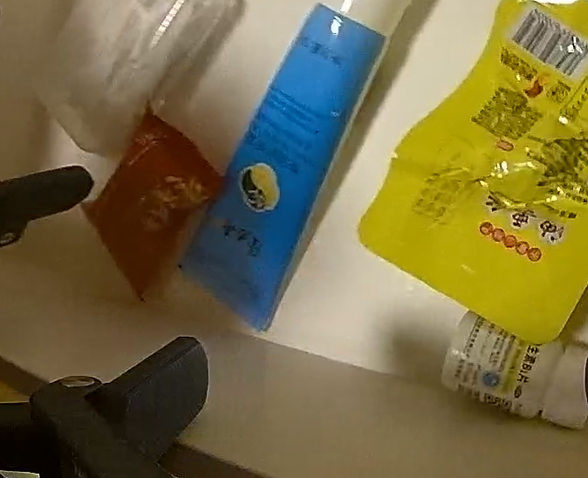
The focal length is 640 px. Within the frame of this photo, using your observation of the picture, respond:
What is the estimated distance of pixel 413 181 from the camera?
21.3 cm

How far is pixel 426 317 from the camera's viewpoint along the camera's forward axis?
8.74 inches

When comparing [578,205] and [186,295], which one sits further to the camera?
[186,295]

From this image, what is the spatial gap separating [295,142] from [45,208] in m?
0.09

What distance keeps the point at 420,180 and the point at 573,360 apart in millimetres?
77

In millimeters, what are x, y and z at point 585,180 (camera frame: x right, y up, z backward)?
(87, 17, -181)

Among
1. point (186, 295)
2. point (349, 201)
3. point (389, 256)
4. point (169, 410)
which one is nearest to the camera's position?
point (169, 410)

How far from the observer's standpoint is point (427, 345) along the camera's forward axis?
0.729ft

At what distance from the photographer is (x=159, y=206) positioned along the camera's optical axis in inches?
9.97

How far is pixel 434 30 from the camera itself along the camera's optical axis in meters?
0.22

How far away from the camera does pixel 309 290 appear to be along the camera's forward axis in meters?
0.24

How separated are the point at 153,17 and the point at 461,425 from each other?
0.636 ft

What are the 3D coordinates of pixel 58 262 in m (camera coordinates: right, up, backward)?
(-0.113, -0.013, -0.299)

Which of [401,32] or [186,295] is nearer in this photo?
[401,32]

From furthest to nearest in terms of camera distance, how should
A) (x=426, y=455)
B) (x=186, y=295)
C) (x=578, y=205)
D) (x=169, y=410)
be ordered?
(x=186, y=295) > (x=578, y=205) > (x=426, y=455) > (x=169, y=410)

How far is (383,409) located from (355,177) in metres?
0.09

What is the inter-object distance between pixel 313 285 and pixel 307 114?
64mm

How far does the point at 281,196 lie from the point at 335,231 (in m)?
0.02

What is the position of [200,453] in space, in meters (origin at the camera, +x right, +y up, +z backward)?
(-0.022, -0.047, -0.138)

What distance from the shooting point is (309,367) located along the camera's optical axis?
0.22 metres

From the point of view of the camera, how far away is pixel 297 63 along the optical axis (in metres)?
0.22

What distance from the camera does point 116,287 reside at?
0.28 meters

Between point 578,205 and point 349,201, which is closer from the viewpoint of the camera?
point 578,205
